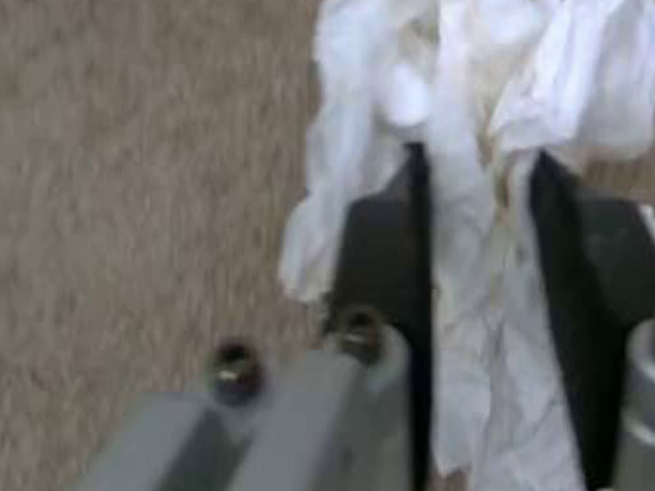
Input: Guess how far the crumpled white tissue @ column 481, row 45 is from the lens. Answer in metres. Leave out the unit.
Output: 0.124
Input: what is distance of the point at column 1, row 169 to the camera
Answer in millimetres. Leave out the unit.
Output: 162
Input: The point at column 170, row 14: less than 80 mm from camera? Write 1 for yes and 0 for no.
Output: 0
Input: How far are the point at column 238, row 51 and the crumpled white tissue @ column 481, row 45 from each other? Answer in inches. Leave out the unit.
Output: 2.3
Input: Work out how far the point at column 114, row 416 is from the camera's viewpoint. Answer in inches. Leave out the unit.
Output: 5.6
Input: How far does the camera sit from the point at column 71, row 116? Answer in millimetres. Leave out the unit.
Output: 160
